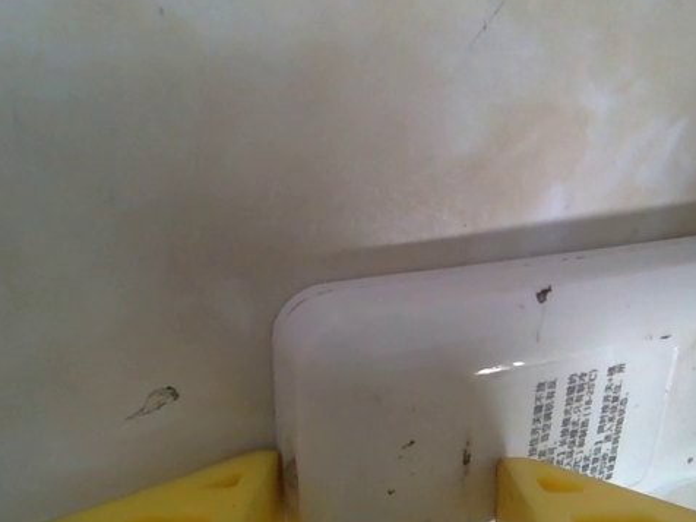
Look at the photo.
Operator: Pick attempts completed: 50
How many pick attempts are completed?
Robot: 50 pick attempts are completed.
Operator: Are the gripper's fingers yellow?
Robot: Yes, they are yellow.
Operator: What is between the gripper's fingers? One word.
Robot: Remote
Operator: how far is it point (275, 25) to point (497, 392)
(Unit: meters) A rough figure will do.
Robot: 0.06m
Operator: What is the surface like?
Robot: Smooth, pale and marked
